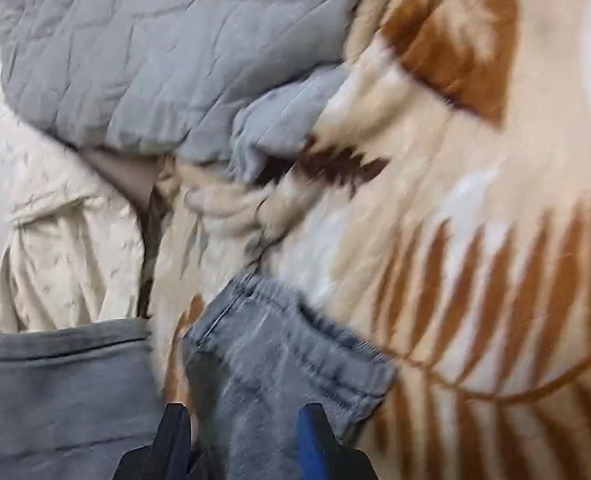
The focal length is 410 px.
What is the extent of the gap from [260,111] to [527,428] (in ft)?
0.75

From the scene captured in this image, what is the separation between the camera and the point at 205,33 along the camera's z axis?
0.27 m

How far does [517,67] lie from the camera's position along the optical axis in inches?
5.70

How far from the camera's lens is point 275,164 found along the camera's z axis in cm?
26.8

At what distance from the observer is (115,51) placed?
1.138 feet

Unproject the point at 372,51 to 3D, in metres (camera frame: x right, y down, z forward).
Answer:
(0.046, -0.107, 0.211)

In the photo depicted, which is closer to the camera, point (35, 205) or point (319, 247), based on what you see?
point (319, 247)

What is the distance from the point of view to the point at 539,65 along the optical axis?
0.13 metres

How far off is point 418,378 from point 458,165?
8.9cm

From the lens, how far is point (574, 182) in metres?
0.11

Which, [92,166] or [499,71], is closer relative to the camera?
[499,71]

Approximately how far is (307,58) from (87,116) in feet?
0.97

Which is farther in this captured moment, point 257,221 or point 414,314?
point 257,221

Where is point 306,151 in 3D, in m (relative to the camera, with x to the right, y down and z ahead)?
(0.007, -0.052, 0.240)

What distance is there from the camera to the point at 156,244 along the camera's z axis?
1.769ft

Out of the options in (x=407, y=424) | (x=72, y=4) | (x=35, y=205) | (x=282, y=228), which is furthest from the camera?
(x=35, y=205)

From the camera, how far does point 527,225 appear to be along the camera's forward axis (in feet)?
0.41

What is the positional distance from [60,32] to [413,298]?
19.34 inches

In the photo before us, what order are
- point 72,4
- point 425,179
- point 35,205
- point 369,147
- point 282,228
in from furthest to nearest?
point 35,205
point 72,4
point 282,228
point 369,147
point 425,179

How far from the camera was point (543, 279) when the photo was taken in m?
0.12

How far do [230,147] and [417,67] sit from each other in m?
0.16

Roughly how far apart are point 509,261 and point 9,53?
65.7 centimetres

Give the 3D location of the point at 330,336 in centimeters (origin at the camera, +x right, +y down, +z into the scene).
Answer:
(1.6, 4.4, 18.4)
